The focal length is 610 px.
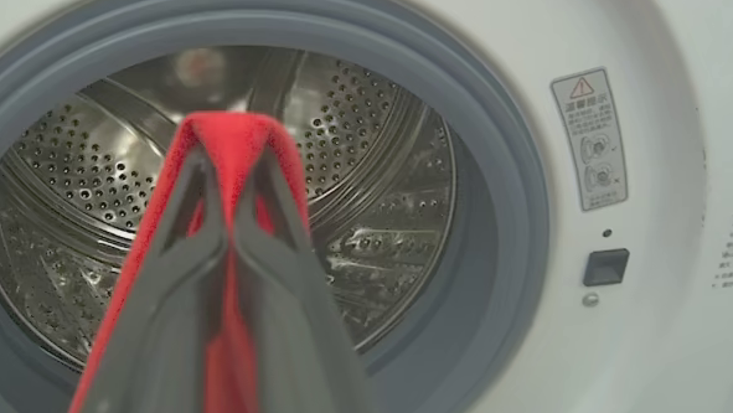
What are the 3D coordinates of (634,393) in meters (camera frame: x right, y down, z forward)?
(0.157, 0.110, 0.420)

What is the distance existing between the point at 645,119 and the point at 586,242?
0.076 meters

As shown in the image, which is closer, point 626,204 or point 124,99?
point 626,204

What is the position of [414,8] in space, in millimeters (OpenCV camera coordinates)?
(22, -88, 272)

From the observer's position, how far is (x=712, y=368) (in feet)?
1.399

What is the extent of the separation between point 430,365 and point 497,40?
22.1 cm

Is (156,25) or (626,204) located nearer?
(156,25)

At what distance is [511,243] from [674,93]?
0.108m

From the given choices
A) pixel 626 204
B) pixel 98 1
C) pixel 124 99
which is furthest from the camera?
pixel 124 99

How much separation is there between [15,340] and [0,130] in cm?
19.7

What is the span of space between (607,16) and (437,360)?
9.11 inches

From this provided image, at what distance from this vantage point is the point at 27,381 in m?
0.368

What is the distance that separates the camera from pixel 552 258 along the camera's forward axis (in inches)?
14.67

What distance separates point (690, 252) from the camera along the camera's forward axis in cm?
37.0

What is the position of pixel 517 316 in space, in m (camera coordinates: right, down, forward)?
(0.084, 0.062, 0.386)

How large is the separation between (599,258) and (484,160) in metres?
0.104

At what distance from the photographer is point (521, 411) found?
1.427 feet

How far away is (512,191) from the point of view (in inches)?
13.12

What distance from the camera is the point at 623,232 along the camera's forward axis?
0.373m

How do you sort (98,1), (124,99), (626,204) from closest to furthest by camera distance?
(98,1) < (626,204) < (124,99)

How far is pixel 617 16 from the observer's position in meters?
0.291

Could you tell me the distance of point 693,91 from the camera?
309 mm
